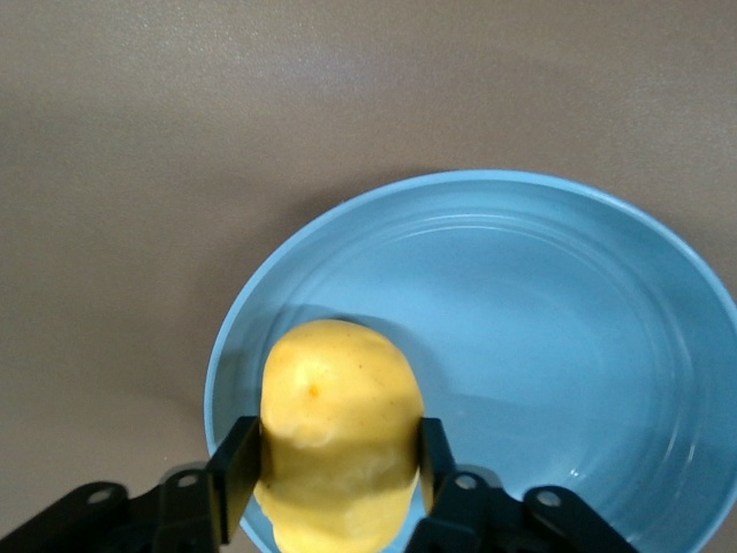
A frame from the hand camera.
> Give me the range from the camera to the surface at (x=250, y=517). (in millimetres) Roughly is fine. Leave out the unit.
179
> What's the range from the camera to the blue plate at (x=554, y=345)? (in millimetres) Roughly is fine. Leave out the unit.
175
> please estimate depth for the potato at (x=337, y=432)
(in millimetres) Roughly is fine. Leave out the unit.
141
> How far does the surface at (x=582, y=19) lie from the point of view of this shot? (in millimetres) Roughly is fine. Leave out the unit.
147
